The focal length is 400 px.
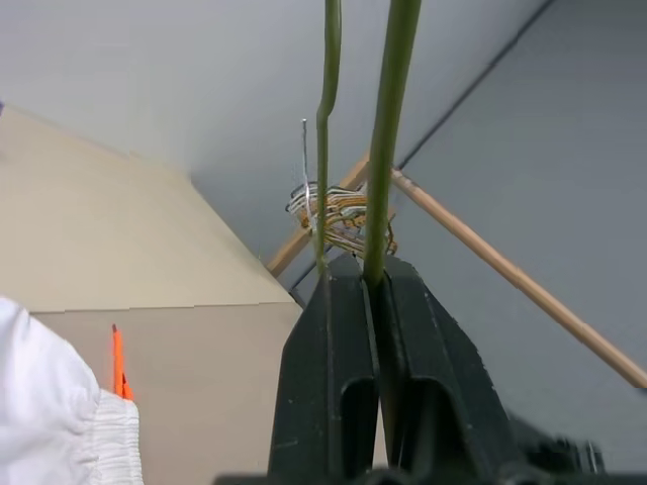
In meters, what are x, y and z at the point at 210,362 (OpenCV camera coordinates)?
(-0.115, 0.122, 0.408)

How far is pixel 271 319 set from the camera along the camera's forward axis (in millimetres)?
605

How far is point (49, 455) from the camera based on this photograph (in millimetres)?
218

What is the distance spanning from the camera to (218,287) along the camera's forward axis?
0.567 meters

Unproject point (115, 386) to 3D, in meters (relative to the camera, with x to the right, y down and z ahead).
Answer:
(-0.155, 0.108, 0.296)

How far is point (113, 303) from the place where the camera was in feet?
1.223

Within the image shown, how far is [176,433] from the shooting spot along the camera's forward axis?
11.77 inches

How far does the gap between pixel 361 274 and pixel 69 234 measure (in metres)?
0.432

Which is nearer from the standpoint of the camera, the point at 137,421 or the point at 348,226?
the point at 137,421

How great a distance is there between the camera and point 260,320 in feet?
1.889

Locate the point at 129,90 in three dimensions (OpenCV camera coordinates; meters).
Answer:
(-0.305, -0.243, 0.624)

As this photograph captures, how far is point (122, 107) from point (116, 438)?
0.553 meters

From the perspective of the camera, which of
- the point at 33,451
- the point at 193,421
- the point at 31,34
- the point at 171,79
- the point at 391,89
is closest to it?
the point at 391,89

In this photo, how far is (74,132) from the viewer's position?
24.09 inches

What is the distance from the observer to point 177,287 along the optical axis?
0.484 m

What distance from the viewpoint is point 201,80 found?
27.47 inches

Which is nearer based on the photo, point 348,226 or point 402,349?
point 402,349

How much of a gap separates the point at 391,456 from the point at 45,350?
0.265 m

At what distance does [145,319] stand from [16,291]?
11.1cm

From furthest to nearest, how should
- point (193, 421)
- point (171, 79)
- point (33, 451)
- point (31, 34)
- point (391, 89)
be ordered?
point (171, 79)
point (31, 34)
point (193, 421)
point (33, 451)
point (391, 89)

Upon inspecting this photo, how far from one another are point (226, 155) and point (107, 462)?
2.367 ft

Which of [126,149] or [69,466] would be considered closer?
[69,466]

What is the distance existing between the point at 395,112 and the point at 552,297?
670 millimetres
